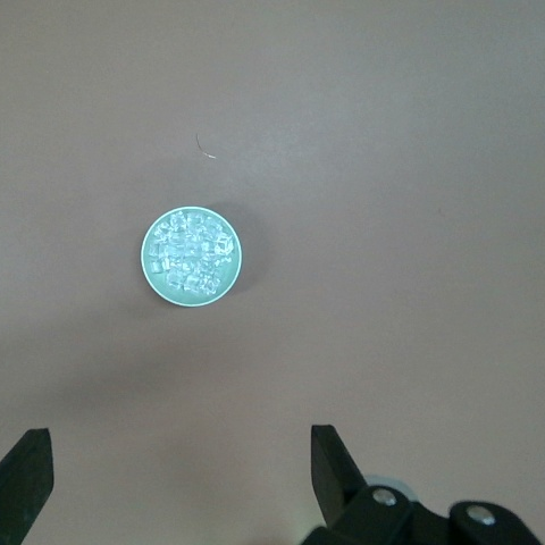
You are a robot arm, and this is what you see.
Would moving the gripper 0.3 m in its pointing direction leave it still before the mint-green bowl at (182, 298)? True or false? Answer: True
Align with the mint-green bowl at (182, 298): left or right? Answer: Left
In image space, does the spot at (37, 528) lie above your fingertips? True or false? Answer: False
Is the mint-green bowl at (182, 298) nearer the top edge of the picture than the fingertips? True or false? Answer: True
